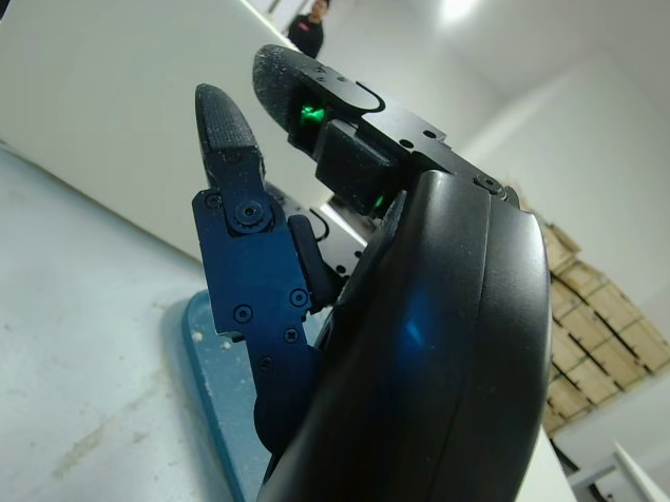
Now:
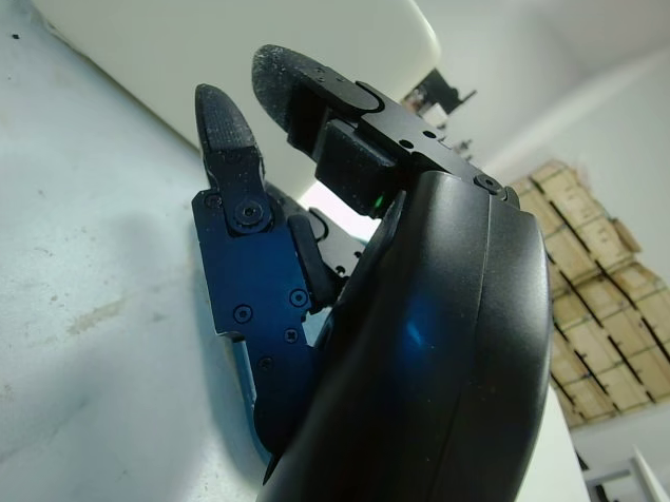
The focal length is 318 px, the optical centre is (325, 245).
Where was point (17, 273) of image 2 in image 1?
out of view
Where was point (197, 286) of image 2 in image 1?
[175, 390]
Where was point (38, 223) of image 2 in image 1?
out of view
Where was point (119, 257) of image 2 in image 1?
[92, 380]
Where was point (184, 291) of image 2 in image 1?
[162, 400]
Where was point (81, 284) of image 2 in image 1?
[57, 420]
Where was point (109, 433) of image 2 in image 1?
out of view
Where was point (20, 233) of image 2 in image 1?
out of view
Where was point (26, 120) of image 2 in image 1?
out of view
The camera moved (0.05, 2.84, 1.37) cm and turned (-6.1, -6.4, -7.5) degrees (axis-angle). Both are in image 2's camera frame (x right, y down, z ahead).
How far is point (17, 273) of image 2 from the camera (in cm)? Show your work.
Match in image 1: out of view, so can't triangulate
Depth ≈ 12.6 cm
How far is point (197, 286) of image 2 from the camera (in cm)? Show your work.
Match in image 1: (175, 390)
Lens distortion: small
With the camera's turn undone = (175, 390) rotated by (6.1, 6.4, 7.5) degrees = (207, 329)
Shift in y = 329 - 286 = 43 px
Pixels from centre = 329 - 245 = 84 px
Depth = (focal length * move down - pixels from centre * move ahead) / shift = (318 * 2.84 - 84 * 1.37) / 43 = (903.12 - 115.08) / 43 = 788.04 / 43 = 18.3 cm
